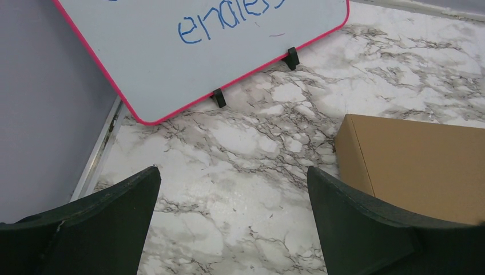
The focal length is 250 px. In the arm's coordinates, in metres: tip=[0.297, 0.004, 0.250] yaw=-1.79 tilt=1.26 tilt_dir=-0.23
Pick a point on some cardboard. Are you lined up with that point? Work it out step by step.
Cardboard: at (411, 162)
Spot straight below the gripper: (236, 212)
Gap right in the picture ~ 0.223 m
Gap up in the picture ~ 0.050 m
Picture right, in the arm's axes = (cos(yaw), sin(yaw)) = (cos(-1.79), sin(-1.79)) = (-0.217, -0.976)
Picture up, in the arm's axes = (-sin(yaw), cos(yaw)) = (0.976, -0.217)
Move = gap right * picture right + gap up * picture up = 0.223 * (-0.217, -0.976) + 0.050 * (0.976, -0.217) = (0.000, -0.228) m
Target = tip + move = (0.297, 0.004) + (0.000, -0.228) = (0.297, -0.224) m
Length of the move = sqrt(0.000**2 + (-0.228)**2) = 0.228 m
Lined up (within 0.02 m)? 0.228 >= 0.02, so no
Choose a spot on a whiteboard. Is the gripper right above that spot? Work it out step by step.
Whiteboard: at (174, 48)
Spot straight below the gripper: (236, 212)
Gap right in the picture ~ -0.090 m
Gap up in the picture ~ 0.219 m
Picture right, in the arm's axes = (cos(yaw), sin(yaw)) = (cos(-1.79), sin(-1.79)) = (-0.217, -0.976)
Picture up, in the arm's axes = (-sin(yaw), cos(yaw)) = (0.976, -0.217)
Move = gap right * picture right + gap up * picture up = -0.090 * (-0.217, -0.976) + 0.219 * (0.976, -0.217) = (0.233, 0.040) m
Target = tip + move = (0.297, 0.004) + (0.233, 0.040) = (0.530, 0.044) m
Length of the move = sqrt(0.233**2 + 0.040**2) = 0.236 m
Lined up (within 0.02 m)? 0.236 >= 0.02, so no
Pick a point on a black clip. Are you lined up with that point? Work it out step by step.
Black clip: at (218, 97)
Spot straight below the gripper: (236, 212)
Gap right in the picture ~ -0.029 m
Gap up in the picture ~ 0.178 m
Picture right, in the arm's axes = (cos(yaw), sin(yaw)) = (cos(-1.79), sin(-1.79)) = (-0.217, -0.976)
Picture up, in the arm's axes = (-sin(yaw), cos(yaw)) = (0.976, -0.217)
Move = gap right * picture right + gap up * picture up = -0.029 * (-0.217, -0.976) + 0.178 * (0.976, -0.217) = (0.180, -0.010) m
Target = tip + move = (0.297, 0.004) + (0.180, -0.010) = (0.477, -0.006) m
Length of the move = sqrt(0.180**2 + (-0.010)**2) = 0.180 m
Lined up (within 0.02 m)? 0.180 >= 0.02, so no
